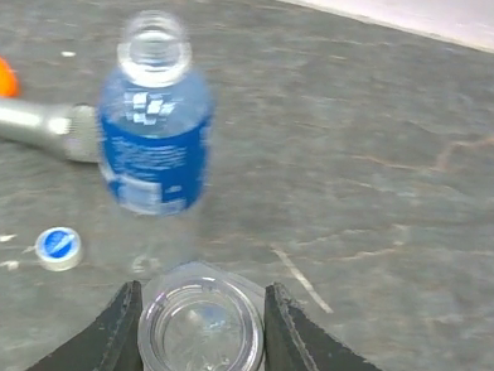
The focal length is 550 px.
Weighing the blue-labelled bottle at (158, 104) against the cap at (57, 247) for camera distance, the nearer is the blue-labelled bottle.
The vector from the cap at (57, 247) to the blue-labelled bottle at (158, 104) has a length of 7 inches.
